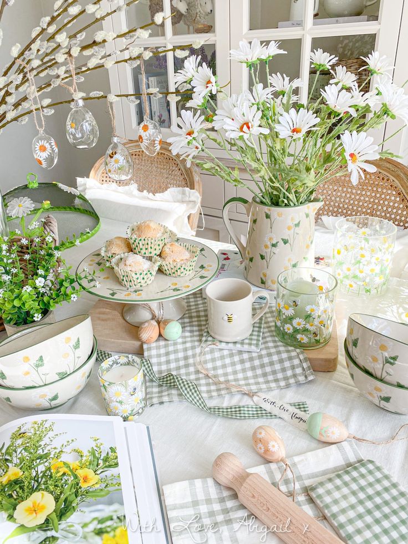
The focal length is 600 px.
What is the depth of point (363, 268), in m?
1.053
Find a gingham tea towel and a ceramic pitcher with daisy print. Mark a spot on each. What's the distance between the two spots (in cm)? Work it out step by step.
Gingham tea towel: at (223, 362), depth ≈ 93.0 cm
Ceramic pitcher with daisy print: at (273, 239), depth ≈ 102.9 cm
Gap in the image plane ≈ 21.6 cm
Depth gap = 102.9 - 93.0 = 9.9 cm
Distance = √(gap in the image plane² + depth gap²) = √(21.6² + 9.9²) = 23.8 cm
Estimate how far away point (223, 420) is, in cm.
84.7
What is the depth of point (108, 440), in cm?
77.6
